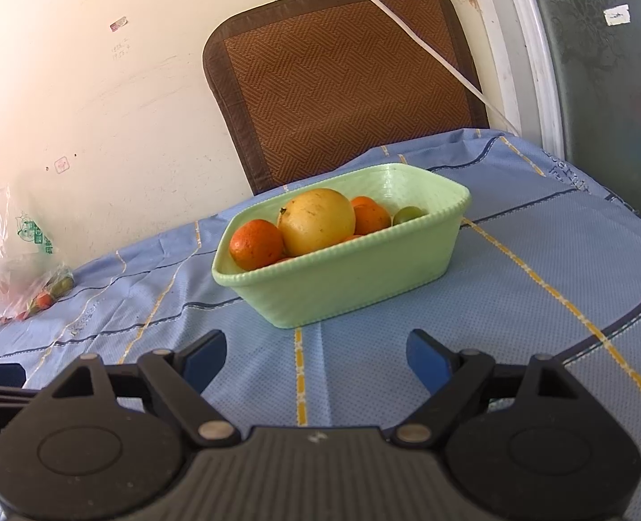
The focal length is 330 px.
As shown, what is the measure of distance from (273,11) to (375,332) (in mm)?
428

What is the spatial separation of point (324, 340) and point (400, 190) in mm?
176

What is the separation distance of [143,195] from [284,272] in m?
0.427

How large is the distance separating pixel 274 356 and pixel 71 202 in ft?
1.749

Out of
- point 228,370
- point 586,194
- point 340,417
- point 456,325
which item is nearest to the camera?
point 340,417

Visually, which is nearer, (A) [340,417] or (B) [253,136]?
(A) [340,417]

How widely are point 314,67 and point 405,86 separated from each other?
0.442 feet

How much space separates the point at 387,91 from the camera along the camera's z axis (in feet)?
1.413

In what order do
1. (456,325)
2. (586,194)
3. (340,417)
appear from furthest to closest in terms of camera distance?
(586,194)
(456,325)
(340,417)

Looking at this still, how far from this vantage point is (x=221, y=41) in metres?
0.372

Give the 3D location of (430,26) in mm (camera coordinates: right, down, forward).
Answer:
(165, -344, 387)

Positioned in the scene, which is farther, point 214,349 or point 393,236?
point 393,236

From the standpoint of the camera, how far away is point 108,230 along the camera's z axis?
1.673ft

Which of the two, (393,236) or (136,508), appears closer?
(136,508)

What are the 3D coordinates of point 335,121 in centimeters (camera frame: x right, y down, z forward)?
(2.2, -19.6, 44.5)

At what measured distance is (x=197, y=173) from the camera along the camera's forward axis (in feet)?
1.586

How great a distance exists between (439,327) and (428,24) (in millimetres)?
447

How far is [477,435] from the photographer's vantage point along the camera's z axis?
52mm

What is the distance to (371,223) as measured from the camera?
0.867ft

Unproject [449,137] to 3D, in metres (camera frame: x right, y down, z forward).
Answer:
(0.195, -0.184, 0.454)

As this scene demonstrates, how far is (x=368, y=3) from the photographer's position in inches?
14.28

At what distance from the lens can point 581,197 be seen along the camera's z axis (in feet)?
0.822

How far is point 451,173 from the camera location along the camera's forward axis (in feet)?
1.303
